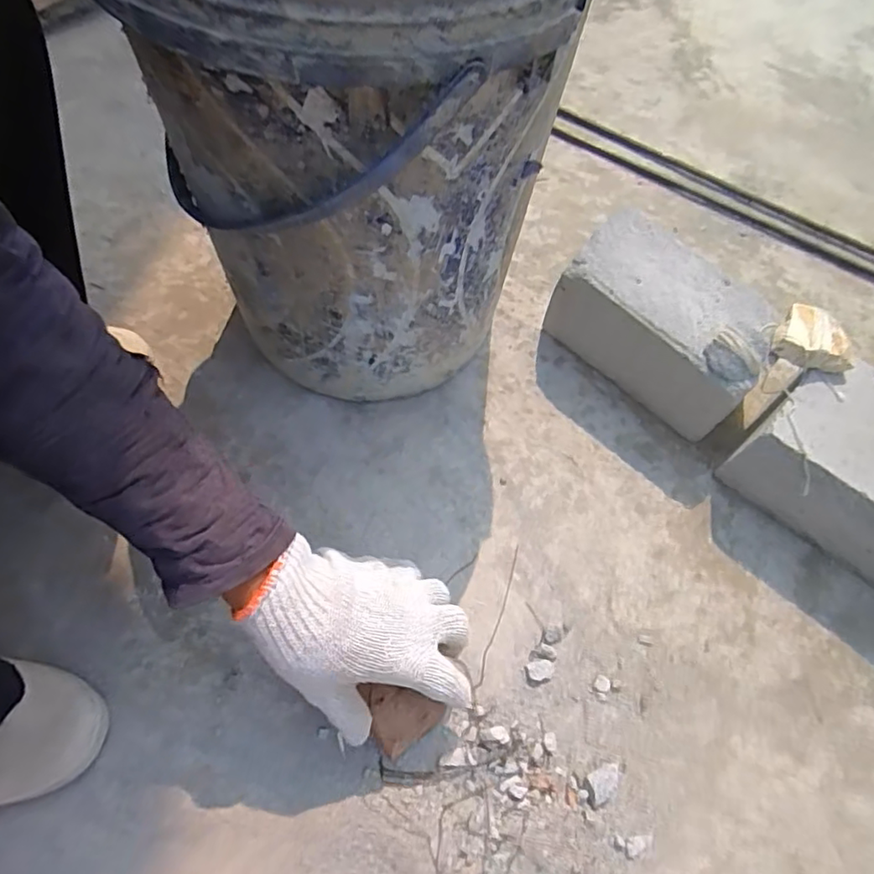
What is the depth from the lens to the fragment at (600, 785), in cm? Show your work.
Edges: (602, 764), (602, 806)
True size across the line of sight ≈ 3.2 cm
Size in pixels = 806 - 764 = 42 px
Focal length ≈ 600 px
Distance from the camera = focal length * true size / size in pixels = 600 * 3.2 / 42 = 45.7 cm
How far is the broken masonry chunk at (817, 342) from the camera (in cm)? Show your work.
Edges: (771, 345), (851, 345)
True size across the line of sight ≈ 6.8 cm
Size in pixels = 851 - 771 = 80 px
Distance from the camera = focal length * true size / size in pixels = 600 * 6.8 / 80 = 51.0 cm
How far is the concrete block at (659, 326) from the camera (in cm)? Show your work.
Edges: (575, 256), (752, 388)
True size across the line of sight ≈ 21.5 cm
Size in pixels = sqrt((752 - 575)^2 + (388 - 256)^2) = 221 px
Distance from the camera = focal length * true size / size in pixels = 600 * 21.5 / 221 = 58.4 cm
